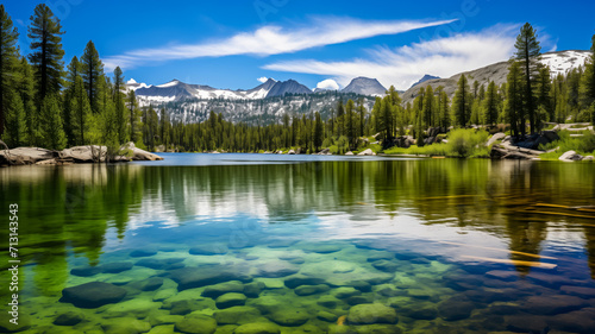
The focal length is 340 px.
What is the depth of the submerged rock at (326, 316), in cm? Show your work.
Endpoints: (316, 314), (337, 318)
Actual span ≈ 29.0 cm
Span in the image = √((337 − 316)² + (318 − 314)²) = 21 px
Depth = focal length × actual span / span in the image = 340 × 29.0 / 21 = 469.5 cm
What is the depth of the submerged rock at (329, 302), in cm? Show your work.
Endpoints: (318, 298), (337, 304)
Actual span ≈ 30.3 cm
Span in the image = √((337 − 318)² + (304 − 298)²) = 20 px
Depth = focal length × actual span / span in the image = 340 × 30.3 / 20 = 515.1 cm
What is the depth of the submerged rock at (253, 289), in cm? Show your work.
Endpoints: (243, 288), (264, 288)
Actual span ≈ 35.0 cm
Span in the image = 264 − 243 = 21 px
Depth = focal length × actual span / span in the image = 340 × 35.0 / 21 = 566.7 cm
